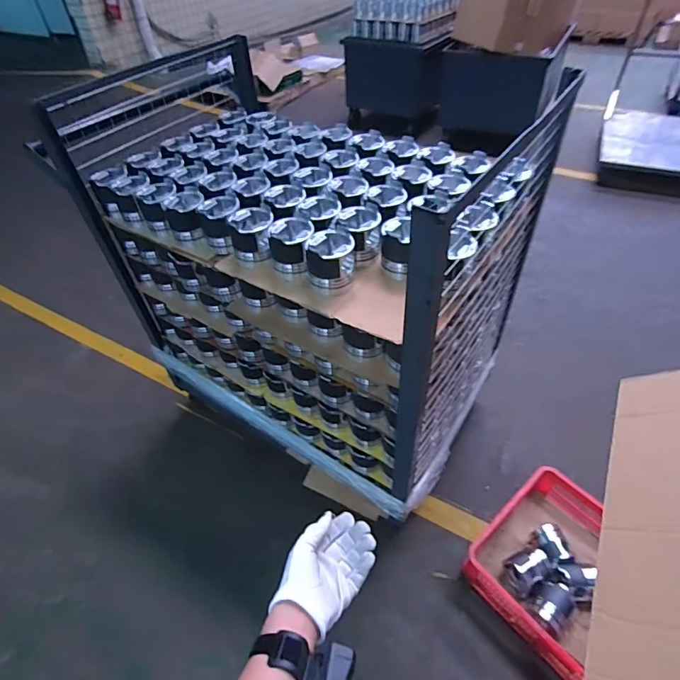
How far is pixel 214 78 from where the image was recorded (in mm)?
1394

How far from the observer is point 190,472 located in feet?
5.72

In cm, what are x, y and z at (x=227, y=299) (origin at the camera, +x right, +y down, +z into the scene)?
(-28.5, -10.3, 111.8)

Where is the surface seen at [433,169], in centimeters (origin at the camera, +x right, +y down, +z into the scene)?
(22.9, -41.9, 108.2)

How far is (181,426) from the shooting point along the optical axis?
6.094 ft

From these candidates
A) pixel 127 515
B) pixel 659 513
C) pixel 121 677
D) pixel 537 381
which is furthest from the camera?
pixel 537 381

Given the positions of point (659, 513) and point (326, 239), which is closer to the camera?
point (659, 513)

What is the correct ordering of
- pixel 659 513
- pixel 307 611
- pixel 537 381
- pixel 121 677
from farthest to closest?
pixel 537 381
pixel 121 677
pixel 659 513
pixel 307 611

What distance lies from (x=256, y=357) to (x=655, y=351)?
1754 mm

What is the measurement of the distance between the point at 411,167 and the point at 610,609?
3.144ft

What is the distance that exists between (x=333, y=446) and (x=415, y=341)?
63.5 centimetres

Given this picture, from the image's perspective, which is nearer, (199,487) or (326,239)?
(326,239)

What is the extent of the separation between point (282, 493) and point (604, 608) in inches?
50.97

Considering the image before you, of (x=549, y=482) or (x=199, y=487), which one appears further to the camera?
(x=199, y=487)

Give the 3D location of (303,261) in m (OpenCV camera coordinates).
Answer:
(-0.079, -0.171, 0.955)

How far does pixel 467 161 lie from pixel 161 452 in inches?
60.67

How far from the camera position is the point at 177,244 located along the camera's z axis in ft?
3.60

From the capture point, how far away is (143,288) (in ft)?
4.64

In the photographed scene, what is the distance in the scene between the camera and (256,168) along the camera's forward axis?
113.6cm

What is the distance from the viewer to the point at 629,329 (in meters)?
1.98

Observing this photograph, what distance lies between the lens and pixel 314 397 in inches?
46.67

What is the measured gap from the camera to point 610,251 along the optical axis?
228.4 cm

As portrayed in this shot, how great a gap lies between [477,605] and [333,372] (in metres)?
0.83
